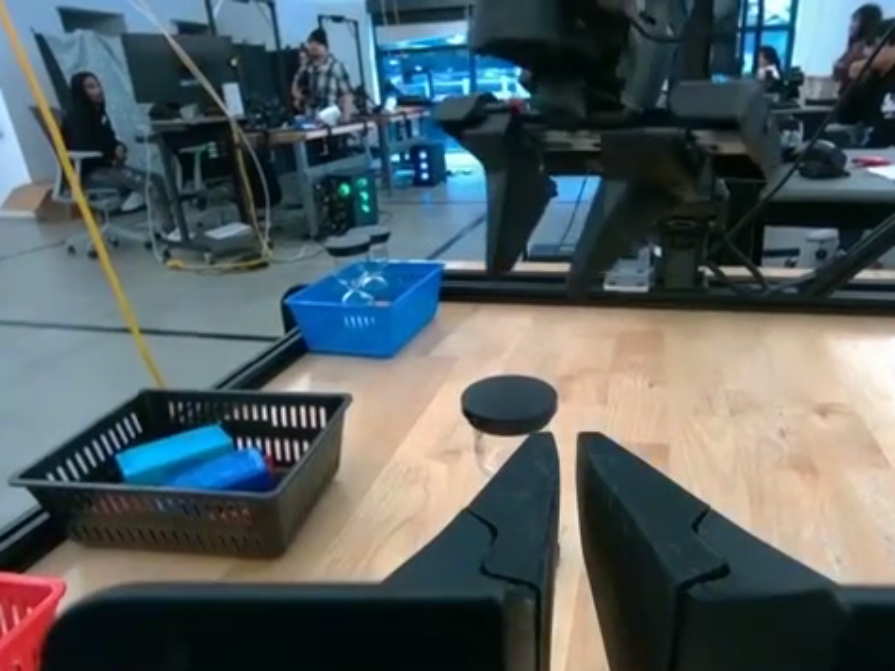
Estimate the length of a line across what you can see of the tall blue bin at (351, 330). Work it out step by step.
True size ~ 15.0 cm
Edge pixels: (291, 310), (436, 310)
Size in pixels = 436 - 291 = 145 px
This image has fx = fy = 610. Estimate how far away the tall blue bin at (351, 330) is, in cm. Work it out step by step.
Depth = focal length * true size / size in pixels = 610 * 15.0 / 145 = 63.1 cm
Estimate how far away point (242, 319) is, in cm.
302.1
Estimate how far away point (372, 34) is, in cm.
426.6
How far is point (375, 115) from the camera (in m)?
4.294
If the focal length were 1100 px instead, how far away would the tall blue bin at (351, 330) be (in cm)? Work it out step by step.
Depth = focal length * true size / size in pixels = 1100 * 15.0 / 145 = 113.8 cm
